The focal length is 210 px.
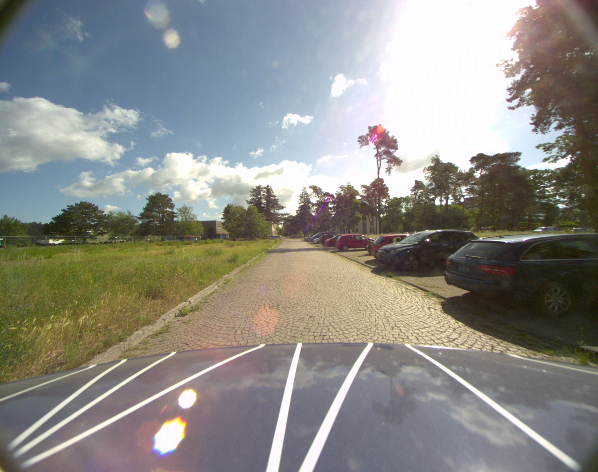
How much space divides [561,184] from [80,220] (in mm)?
115075

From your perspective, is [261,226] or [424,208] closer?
[261,226]

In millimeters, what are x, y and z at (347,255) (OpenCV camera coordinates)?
(3581, 1261, 15809)

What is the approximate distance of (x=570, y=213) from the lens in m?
17.3

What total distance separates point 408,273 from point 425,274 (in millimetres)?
593

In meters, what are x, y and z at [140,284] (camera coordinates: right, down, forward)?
(-4.38, 1.26, 5.76)

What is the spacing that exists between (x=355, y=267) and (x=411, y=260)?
2823mm

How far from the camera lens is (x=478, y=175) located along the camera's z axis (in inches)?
2092

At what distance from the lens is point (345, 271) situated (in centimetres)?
910

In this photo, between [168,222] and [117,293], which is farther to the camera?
[168,222]

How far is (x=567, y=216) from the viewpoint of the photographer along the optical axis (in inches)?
680

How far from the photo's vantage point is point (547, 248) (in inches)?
151

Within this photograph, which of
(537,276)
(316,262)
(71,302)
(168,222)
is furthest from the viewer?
(168,222)

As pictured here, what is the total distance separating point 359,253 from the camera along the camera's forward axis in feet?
53.8

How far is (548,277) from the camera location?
3.60 m

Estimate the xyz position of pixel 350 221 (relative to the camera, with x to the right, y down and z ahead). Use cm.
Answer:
(1695, -568, 7128)

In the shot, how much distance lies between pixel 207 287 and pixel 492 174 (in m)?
63.3

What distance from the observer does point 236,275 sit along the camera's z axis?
944 centimetres

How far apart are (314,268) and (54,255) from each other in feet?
69.3

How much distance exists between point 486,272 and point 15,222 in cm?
13548

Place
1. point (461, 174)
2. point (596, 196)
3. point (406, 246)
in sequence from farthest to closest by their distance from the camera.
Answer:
point (461, 174) > point (596, 196) > point (406, 246)

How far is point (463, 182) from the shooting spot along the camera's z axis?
53.7 meters

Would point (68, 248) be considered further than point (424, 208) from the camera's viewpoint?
No
